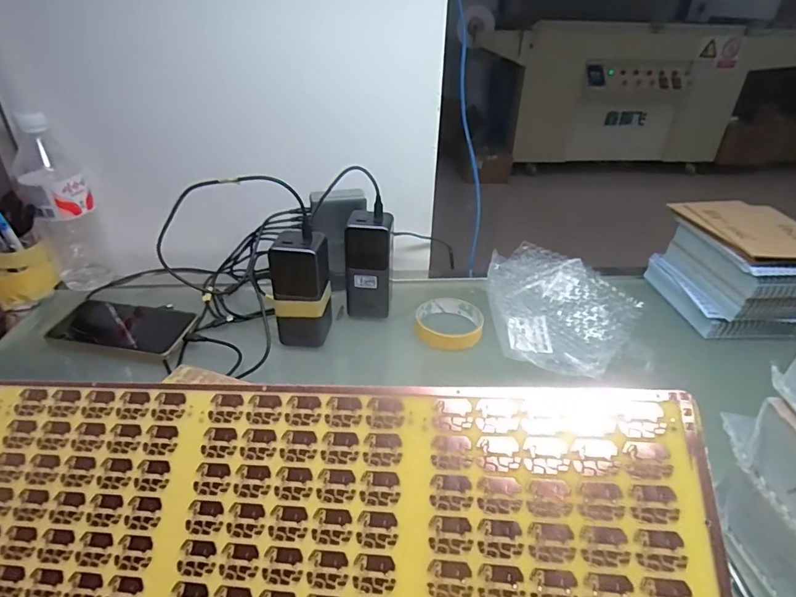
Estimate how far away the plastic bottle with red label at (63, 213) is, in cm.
61.5
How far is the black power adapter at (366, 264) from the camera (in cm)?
59.0
